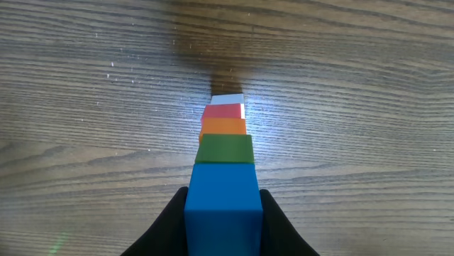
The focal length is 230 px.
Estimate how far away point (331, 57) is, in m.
0.181
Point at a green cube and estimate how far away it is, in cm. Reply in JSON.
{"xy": [223, 143], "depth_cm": 11.0}
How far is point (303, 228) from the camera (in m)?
0.255
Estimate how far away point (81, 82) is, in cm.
19.5
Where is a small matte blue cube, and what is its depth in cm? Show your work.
Location: (223, 208)
Edge pixels: (184, 209), (262, 209)
Size in the image = 262 − 184 = 78 px
True size ≈ 2.5 cm
Depth = focal length × true size / size in the image = 230 × 2.5 / 78 = 7.4 cm
